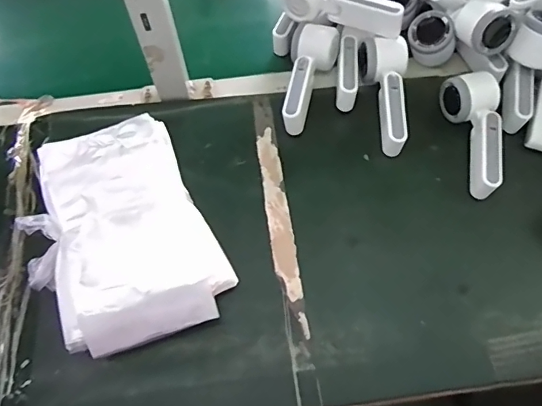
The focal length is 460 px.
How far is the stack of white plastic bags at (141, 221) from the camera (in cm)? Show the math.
Endpoints: (82, 135), (154, 339)
Physical span: about 24.2 cm
Apparent span = sqrt((154 - 82)^2 + (339 - 135)^2) = 216 px
Distance from the camera = focal length * physical span / apparent span = 460 * 24.2 / 216 = 51.5 cm
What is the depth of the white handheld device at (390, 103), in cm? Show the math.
Endpoints: (385, 37), (385, 155)
Physical span: about 15.6 cm
Apparent span = 155 - 37 = 118 px
Distance from the camera = focal length * physical span / apparent span = 460 * 15.6 / 118 = 60.8 cm
